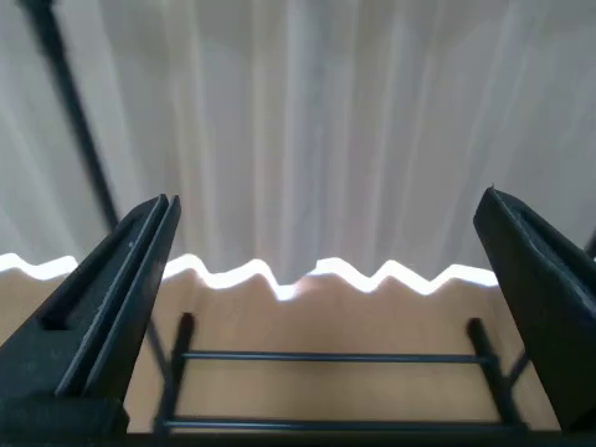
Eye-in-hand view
Compute the depth of the spot at pixel (247, 35) in camera coordinates. I need it in centimeters. Leave out the unit.
Answer:
79.8
how far away is the spot at pixel (227, 379) from the camera in this shot
I need it in centimeters. Leave out the unit.
Answer:
95.2
Which one is less deep in the scene, the spot at pixel (427, 49) or the spot at pixel (252, 138)?
Answer:
spot at pixel (427, 49)
Estimate depth: the spot at pixel (463, 281). I need it in centimeters. Leave out the unit.
Answer:
121.4
depth of the spot at pixel (386, 113)
I need it in centimeters. Leave out the unit.
Answer:
89.0
Range to the spot at pixel (394, 91), in centimeters? Leave out the unit.
Answer:
86.1
